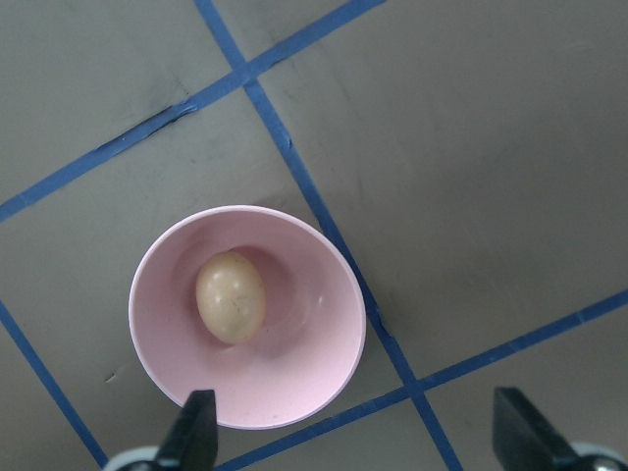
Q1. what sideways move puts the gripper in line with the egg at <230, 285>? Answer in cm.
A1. 6.5 to the left

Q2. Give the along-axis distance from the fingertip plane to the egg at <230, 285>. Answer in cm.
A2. 12.0

